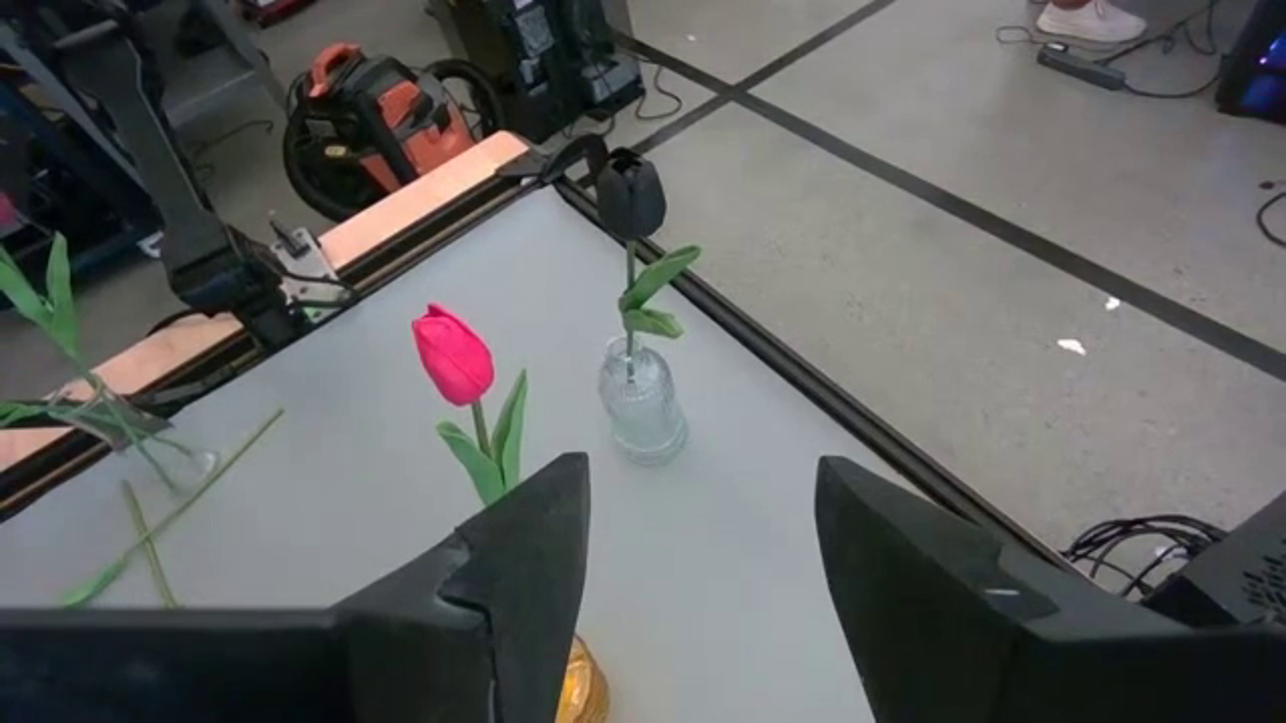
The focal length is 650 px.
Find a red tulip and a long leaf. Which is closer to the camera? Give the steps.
Red tulip: at (453, 350), depth ~ 27.9 cm
Long leaf: at (61, 264), depth ~ 52.4 cm
Comparison: 27.9 < 52.4
Closer to the camera: red tulip
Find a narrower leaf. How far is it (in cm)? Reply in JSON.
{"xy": [646, 320], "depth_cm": 40.1}
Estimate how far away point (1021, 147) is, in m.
1.960
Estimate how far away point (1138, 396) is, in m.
1.430
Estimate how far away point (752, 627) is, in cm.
47.1
